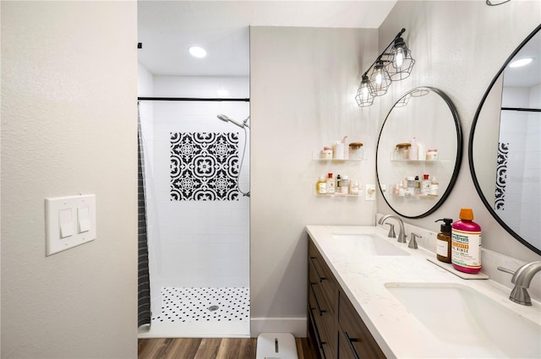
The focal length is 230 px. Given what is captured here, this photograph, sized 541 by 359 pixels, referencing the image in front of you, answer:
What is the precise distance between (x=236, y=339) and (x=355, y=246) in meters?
1.18

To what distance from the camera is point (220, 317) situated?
6.87 ft

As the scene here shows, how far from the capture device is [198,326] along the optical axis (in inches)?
75.9

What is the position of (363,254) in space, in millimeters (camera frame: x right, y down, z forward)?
(455, 366, 1115)

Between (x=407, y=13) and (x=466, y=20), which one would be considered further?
(x=407, y=13)

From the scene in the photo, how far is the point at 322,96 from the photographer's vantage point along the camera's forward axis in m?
1.82

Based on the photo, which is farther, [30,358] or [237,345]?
[237,345]

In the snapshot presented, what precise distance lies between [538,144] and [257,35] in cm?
176

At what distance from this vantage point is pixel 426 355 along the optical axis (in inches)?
19.4

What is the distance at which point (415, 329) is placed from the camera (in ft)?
1.89

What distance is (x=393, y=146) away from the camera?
1.56 meters

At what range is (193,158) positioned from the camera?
257cm

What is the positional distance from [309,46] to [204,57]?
104 centimetres

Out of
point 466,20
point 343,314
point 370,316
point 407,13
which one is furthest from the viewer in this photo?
point 407,13

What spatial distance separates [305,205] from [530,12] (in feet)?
4.73

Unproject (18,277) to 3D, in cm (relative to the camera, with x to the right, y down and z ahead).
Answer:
(-46, 18, 42)

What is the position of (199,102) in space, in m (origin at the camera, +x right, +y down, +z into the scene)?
(-0.80, -0.87, 2.58)

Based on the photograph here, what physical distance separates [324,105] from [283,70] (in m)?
0.42

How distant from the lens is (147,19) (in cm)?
170

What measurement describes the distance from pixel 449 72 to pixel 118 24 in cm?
141

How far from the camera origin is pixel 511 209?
0.82 m

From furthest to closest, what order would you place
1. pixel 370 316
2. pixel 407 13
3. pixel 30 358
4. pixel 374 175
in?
pixel 374 175 > pixel 407 13 > pixel 370 316 > pixel 30 358

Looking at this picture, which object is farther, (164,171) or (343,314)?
(164,171)
